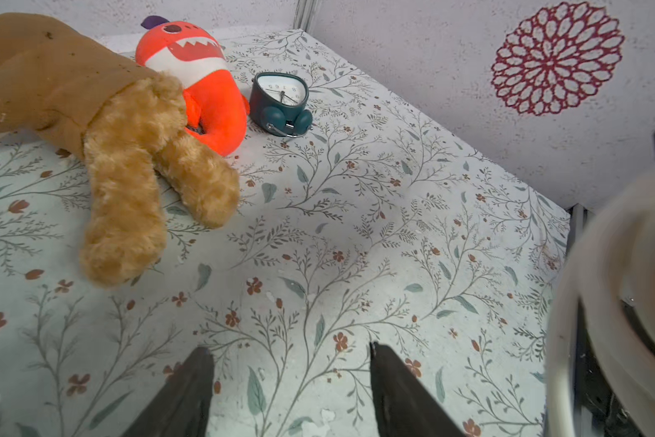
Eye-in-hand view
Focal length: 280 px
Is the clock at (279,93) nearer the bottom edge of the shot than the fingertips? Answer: No.
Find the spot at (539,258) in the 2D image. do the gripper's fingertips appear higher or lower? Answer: The gripper's fingertips are lower in the 2D image.
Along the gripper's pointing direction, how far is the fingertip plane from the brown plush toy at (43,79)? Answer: It's 0.186 m.
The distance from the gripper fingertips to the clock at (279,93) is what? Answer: The clock at (279,93) is 0.372 m away.
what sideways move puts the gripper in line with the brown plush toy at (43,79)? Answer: About 0.209 m to the left.
